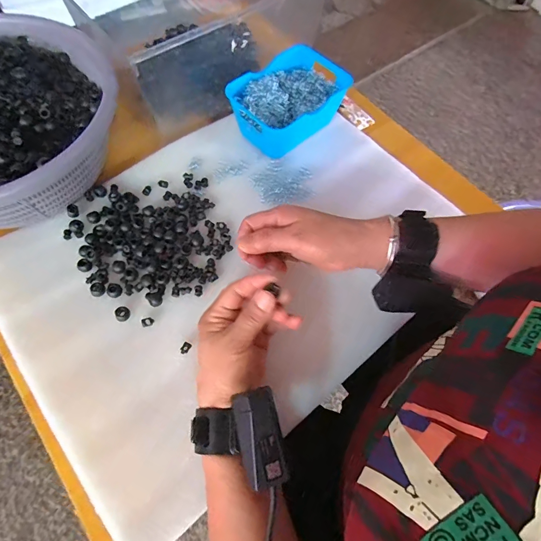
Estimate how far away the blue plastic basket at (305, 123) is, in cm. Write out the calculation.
Endpoints: (242, 136), (343, 69)
Real span ≈ 16.7 cm
Span in the image = √((343 − 242)² + (136 − 69)²) = 121 px
Focal length ≈ 350 px
Depth = focal length × real span ÷ span in the image = 350 × 16.7 ÷ 121 = 48.3 cm
